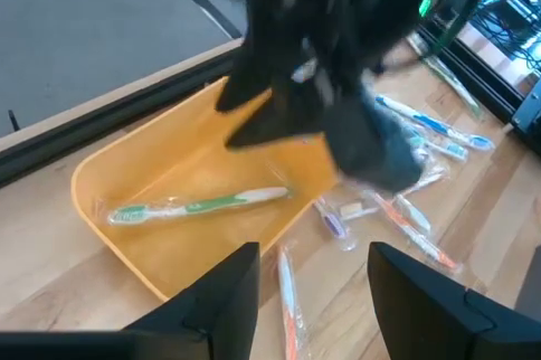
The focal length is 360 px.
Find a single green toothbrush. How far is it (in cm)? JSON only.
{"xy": [201, 204], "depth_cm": 34.7}
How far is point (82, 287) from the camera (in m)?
0.292
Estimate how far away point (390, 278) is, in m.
0.088
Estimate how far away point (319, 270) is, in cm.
36.7
